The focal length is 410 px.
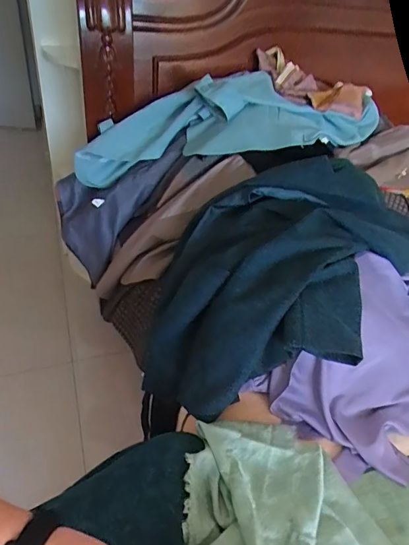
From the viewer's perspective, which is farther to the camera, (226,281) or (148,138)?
(148,138)

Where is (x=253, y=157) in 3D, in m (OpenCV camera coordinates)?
(0.108, -0.253, 0.902)

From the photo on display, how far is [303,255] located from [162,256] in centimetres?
35.0

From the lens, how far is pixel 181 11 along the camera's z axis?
0.927 metres

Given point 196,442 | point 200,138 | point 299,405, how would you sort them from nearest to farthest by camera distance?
point 196,442 < point 299,405 < point 200,138

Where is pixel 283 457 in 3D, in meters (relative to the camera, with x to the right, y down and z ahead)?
(0.111, 0.261, 0.579)

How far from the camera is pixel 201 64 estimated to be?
1085mm

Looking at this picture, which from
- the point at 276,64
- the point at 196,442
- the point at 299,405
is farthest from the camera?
the point at 276,64

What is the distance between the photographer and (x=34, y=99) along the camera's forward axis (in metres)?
1.875

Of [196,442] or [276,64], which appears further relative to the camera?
[276,64]

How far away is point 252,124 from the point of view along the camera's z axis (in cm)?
93.9

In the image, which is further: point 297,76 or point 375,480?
point 297,76

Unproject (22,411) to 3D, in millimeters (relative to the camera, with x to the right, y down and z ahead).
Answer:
(-602, 460, 1361)

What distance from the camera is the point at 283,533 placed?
1.616 ft

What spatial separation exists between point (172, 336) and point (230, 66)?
80.1cm

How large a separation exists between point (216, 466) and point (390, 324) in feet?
1.145

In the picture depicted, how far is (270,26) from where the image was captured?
1.065m

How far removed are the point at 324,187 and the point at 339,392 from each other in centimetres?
37.8

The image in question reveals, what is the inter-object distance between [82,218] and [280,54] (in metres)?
0.706

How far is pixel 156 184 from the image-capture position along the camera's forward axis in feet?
3.409

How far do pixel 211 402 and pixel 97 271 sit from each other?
0.569 m

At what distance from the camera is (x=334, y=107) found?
98.4 cm

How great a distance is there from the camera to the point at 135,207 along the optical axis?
106.2cm
